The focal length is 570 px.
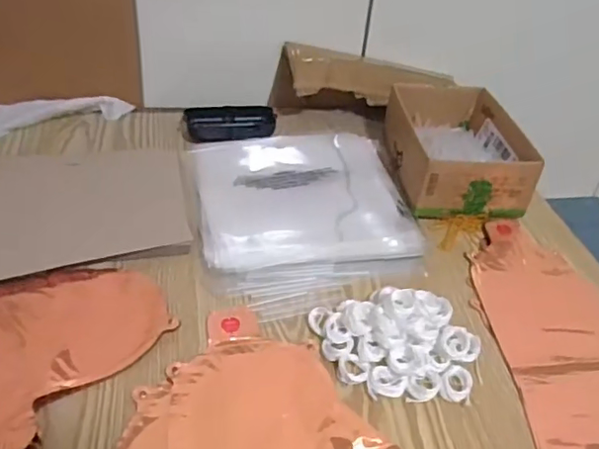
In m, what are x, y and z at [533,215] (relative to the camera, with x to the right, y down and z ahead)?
(0.256, -0.010, 0.628)

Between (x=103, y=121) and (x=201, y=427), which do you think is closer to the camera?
(x=201, y=427)

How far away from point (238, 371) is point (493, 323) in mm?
226

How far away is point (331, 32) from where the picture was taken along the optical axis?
0.798 meters

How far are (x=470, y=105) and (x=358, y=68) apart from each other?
152 millimetres

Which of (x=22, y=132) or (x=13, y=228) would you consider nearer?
(x=13, y=228)

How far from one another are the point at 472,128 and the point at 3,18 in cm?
58.9

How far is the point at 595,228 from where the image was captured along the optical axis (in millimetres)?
656

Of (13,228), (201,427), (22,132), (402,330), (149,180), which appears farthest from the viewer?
(22,132)

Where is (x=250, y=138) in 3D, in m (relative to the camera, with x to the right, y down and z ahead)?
(-0.059, -0.104, 0.697)

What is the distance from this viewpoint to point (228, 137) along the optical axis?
70.5 cm

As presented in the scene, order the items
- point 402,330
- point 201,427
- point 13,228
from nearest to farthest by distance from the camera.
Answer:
1. point 201,427
2. point 402,330
3. point 13,228

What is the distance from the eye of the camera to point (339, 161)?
0.659 meters

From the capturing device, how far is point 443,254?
1.860ft

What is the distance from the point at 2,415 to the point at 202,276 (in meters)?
0.190

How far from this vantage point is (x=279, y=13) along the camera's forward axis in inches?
30.96

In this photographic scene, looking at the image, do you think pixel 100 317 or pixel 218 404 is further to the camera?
pixel 100 317

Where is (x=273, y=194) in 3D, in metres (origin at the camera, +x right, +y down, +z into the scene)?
(-0.028, -0.032, 0.612)

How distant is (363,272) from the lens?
53.8cm

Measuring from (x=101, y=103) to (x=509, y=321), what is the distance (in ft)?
1.774

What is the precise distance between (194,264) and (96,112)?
0.321 m

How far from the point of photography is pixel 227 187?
24.17 inches

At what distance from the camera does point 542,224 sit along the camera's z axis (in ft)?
2.028
